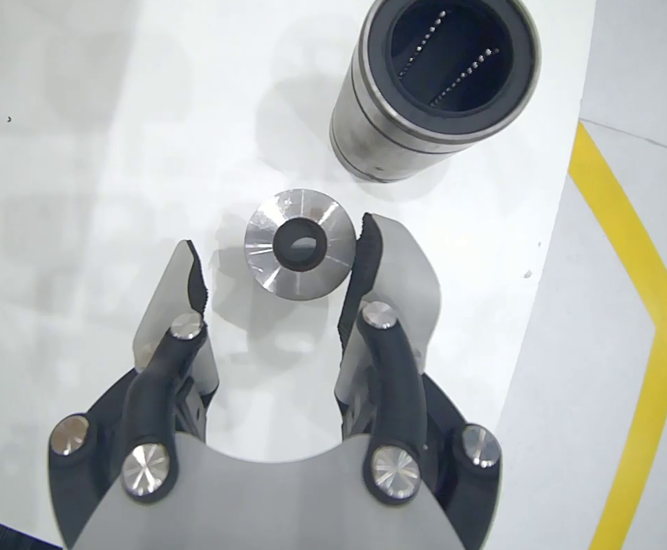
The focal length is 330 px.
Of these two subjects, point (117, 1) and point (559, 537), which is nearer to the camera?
point (117, 1)

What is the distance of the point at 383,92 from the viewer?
8.8 cm

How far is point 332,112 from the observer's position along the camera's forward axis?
15.2cm

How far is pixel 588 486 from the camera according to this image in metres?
0.88

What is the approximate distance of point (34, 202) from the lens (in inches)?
5.55

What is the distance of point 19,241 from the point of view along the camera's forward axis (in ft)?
0.47

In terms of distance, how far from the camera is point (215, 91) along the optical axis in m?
0.14

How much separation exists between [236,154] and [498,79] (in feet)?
0.36

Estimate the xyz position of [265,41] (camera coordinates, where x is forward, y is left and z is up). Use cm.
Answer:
(14.5, 3.3, 11.3)

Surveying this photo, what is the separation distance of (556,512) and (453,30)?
1131 millimetres

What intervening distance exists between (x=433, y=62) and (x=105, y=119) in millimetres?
152

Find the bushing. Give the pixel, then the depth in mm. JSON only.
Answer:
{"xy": [300, 252], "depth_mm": 103}

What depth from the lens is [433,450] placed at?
7.7 cm

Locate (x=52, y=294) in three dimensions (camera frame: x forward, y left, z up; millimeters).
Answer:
(147, 143, -11)

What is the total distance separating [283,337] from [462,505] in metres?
0.11

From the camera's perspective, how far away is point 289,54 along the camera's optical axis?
0.482ft

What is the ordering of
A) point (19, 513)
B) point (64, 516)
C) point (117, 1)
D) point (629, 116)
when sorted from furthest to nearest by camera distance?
point (629, 116) > point (19, 513) > point (117, 1) > point (64, 516)

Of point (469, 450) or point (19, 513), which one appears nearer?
point (469, 450)

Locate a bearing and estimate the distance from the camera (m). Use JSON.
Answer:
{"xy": [433, 86], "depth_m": 0.132}
